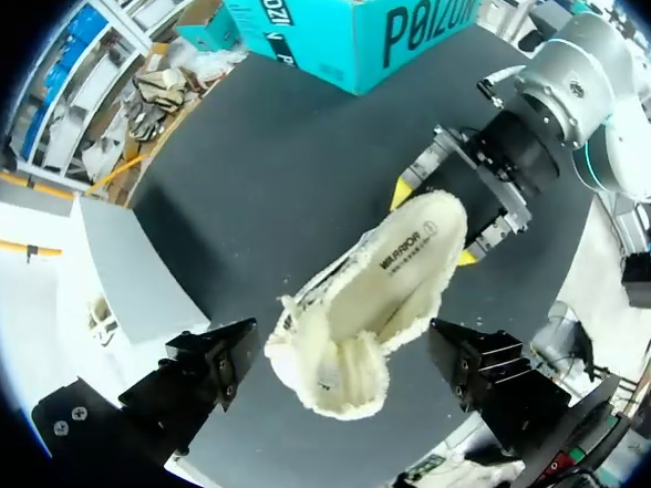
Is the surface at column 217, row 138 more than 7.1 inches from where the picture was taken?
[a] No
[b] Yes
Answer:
b
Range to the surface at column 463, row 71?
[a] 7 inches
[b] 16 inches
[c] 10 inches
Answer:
c
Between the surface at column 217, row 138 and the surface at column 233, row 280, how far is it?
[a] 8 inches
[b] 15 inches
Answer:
a
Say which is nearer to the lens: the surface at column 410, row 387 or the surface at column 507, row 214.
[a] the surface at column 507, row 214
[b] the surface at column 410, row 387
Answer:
a
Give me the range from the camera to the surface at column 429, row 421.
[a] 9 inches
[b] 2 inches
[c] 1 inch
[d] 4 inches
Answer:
a
